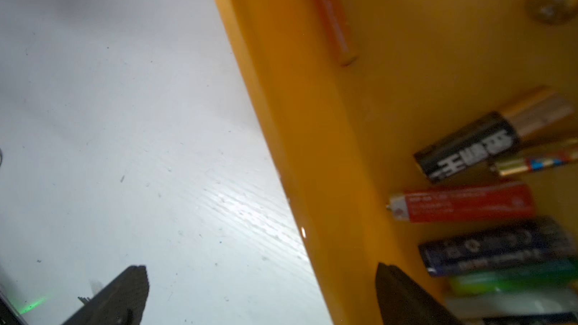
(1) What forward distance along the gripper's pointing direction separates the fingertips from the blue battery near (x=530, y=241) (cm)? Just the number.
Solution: 0.8
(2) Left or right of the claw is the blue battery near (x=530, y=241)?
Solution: right
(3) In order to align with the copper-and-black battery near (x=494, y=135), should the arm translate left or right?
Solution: right
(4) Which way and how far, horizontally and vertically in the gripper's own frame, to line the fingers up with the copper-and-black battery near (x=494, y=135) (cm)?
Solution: right 9.4 / up 4.7
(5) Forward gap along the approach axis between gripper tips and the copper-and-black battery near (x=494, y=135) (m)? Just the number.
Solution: 0.026
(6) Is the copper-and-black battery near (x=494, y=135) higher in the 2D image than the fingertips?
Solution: yes
